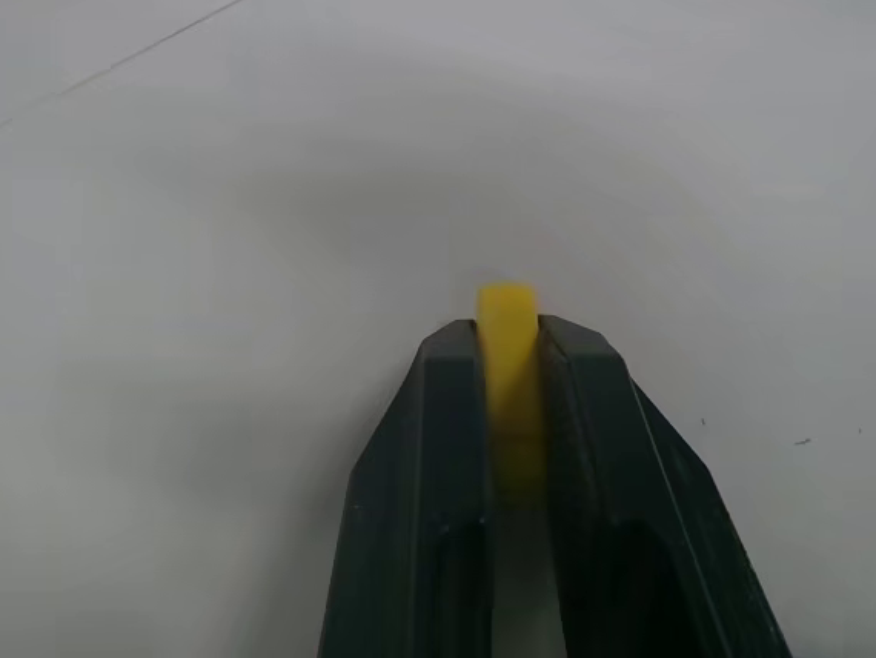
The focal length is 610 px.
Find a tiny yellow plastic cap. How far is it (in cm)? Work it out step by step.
Pixel: (507, 323)
Opposite edges: (505, 281), (518, 504)
Span in the image = sqrt((518 - 505)^2 + (504 - 281)^2) = 223 px
Real span ≈ 3.2 cm
Depth = focal length * real span / span in the image = 610 * 3.2 / 223 = 8.8 cm
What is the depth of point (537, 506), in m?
0.082
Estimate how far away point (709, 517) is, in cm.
6.1
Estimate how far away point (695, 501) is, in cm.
6.2
